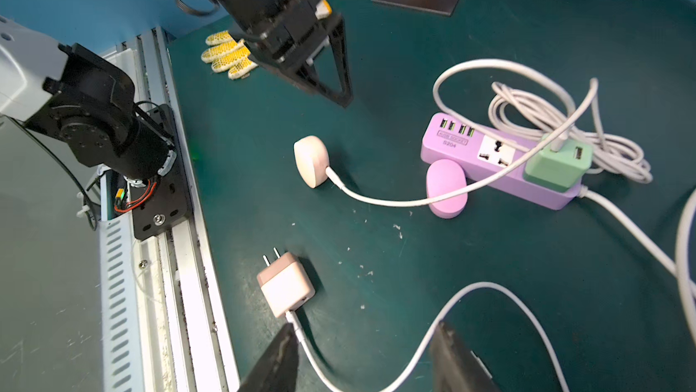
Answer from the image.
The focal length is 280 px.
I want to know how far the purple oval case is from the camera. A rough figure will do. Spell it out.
Thirty centimetres.
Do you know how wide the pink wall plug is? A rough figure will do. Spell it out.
Five centimetres.
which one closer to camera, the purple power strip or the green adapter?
The green adapter.
